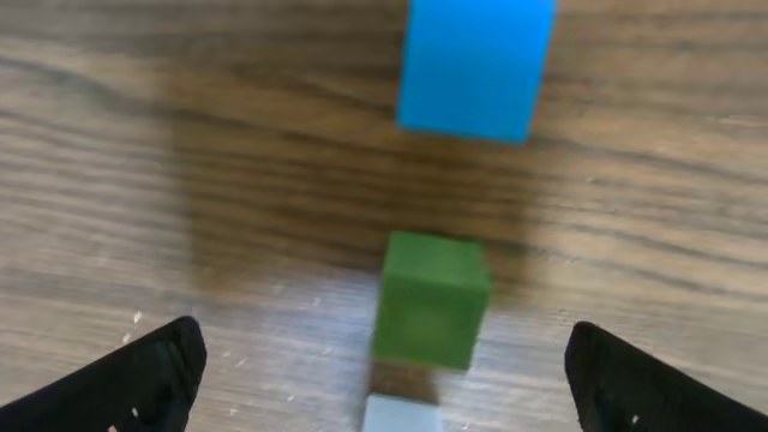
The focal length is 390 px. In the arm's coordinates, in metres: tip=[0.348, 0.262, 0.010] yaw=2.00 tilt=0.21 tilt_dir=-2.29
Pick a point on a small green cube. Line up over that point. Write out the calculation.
Small green cube: at (429, 299)
Going straight down, the gripper lands at: (383, 340)
Offset right in the image ≈ 0.011 m
Offset up in the image ≈ 0.015 m
Image right, in the arm's axes = (cos(yaw), sin(yaw)) = (cos(2.00), sin(2.00)) = (-0.416, 0.909)
Image up, in the arm's axes = (-sin(yaw), cos(yaw)) = (-0.909, -0.416)
Move = offset right × image right + offset up × image up = 0.011 × (-0.416, 0.909) + 0.015 × (-0.909, -0.416) = (-0.018, 0.004) m
Target = tip + move = (0.348, 0.262) + (-0.018, 0.004) = (0.330, 0.266) m
Length of the move = √((-0.018)² + 0.004²) = 0.018 m
Lined up already (within 0.02 m)? 0.018 < 0.02, so yes
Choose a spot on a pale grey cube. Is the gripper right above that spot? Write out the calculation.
Pale grey cube: at (402, 413)
Going straight down, the gripper lands at: (383, 340)
Offset right in the image ≈ 0.006 m
Offset up in the image ≈ -0.041 m
Image right, in the arm's axes = (cos(yaw), sin(yaw)) = (cos(2.00), sin(2.00)) = (-0.416, 0.909)
Image up, in the arm's axes = (-sin(yaw), cos(yaw)) = (-0.909, -0.416)
Move = offset right × image right + offset up × image up = 0.006 × (-0.416, 0.909) + (-0.041) × (-0.909, -0.416) = (0.035, 0.023) m
Target = tip + move = (0.348, 0.262) + (0.035, 0.023) = (0.383, 0.285) m
Length of the move = √(0.035² + 0.023²) = 0.042 m
Lined up (within 0.02 m)? 0.042 ≥ 0.02, so no
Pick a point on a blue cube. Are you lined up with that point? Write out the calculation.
Blue cube: at (477, 60)
Going straight down, the gripper lands at: (383, 340)
Offset right in the image ≈ 0.017 m
Offset up in the image ≈ 0.066 m
Image right, in the arm's axes = (cos(yaw), sin(yaw)) = (cos(2.00), sin(2.00)) = (-0.416, 0.909)
Image up, in the arm's axes = (-sin(yaw), cos(yaw)) = (-0.909, -0.416)
Move = offset right × image right + offset up × image up = 0.017 × (-0.416, 0.909) + 0.066 × (-0.909, -0.416) = (-0.067, -0.012) m
Target = tip + move = (0.348, 0.262) + (-0.067, -0.012) = (0.281, 0.250) m
Length of the move = √((-0.067)² + (-0.012)²) = 0.068 m
Lined up (within 0.02 m)? 0.068 ≥ 0.02, so no
